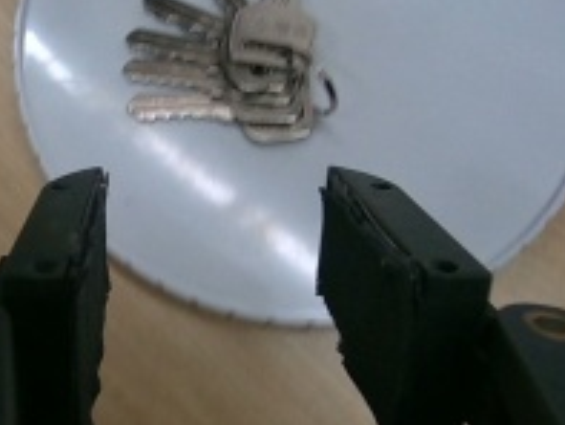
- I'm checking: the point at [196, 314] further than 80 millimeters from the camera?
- Yes
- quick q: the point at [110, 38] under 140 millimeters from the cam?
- No
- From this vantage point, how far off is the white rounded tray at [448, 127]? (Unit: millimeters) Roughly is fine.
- 184 millimeters
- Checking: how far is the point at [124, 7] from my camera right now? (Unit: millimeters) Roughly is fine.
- 180 millimeters
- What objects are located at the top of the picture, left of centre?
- A bunch of metal keys.
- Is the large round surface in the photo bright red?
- No, the large round surface is a pale greyish white.
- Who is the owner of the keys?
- The photo cannot show that.
